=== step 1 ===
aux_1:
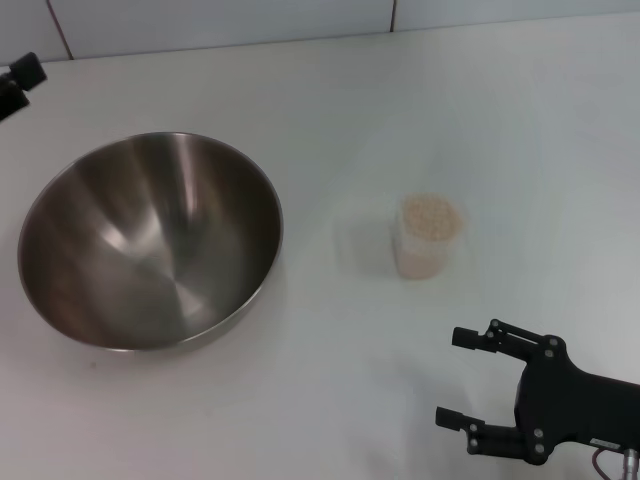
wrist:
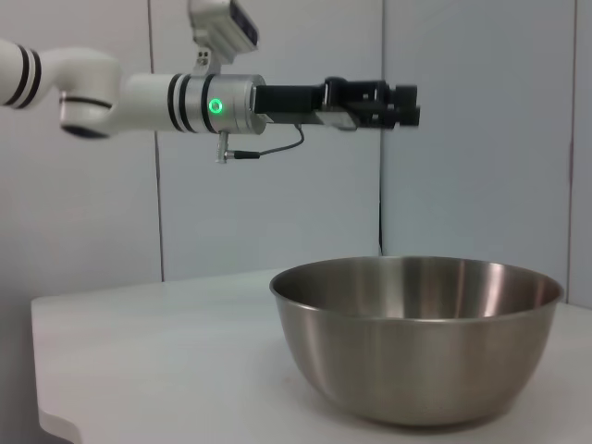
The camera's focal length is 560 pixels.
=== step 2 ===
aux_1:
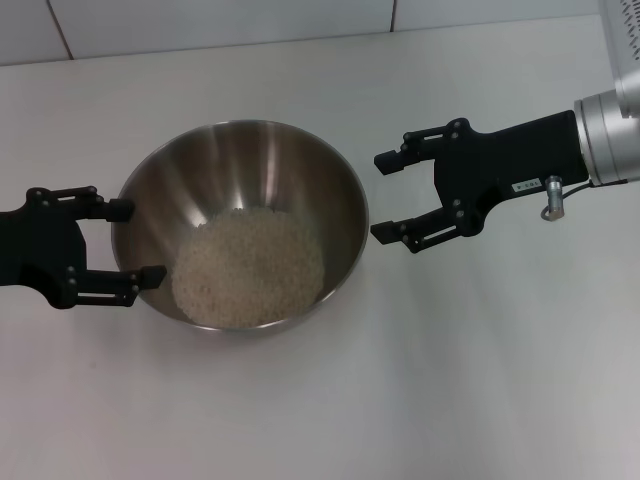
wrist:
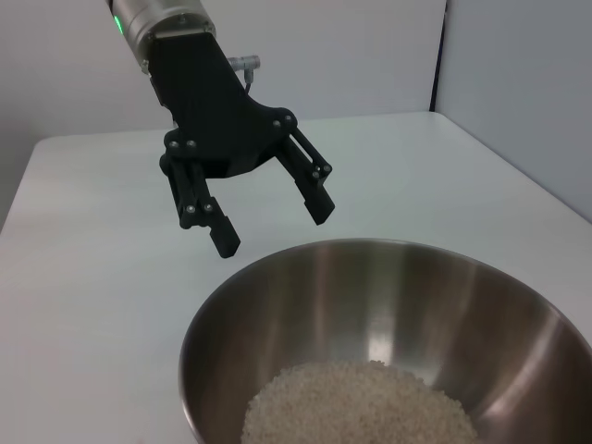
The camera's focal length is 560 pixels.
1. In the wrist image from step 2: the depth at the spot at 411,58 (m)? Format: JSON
{"result_m": 0.862}
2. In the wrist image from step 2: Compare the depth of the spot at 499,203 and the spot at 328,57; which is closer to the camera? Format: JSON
{"result": "spot at 499,203"}
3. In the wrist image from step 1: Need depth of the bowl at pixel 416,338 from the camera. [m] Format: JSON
{"result_m": 0.353}
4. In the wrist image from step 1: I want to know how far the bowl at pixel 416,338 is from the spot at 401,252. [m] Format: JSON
{"result_m": 0.658}
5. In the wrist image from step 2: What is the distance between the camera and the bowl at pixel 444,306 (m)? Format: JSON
{"result_m": 0.393}
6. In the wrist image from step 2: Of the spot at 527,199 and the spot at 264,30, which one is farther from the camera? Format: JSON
{"result": "spot at 264,30"}
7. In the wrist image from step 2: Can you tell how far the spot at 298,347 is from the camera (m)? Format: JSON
{"result_m": 0.406}
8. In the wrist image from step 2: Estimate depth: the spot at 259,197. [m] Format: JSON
{"result_m": 0.641}
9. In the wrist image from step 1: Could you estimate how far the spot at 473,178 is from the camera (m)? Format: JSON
{"result_m": 0.832}
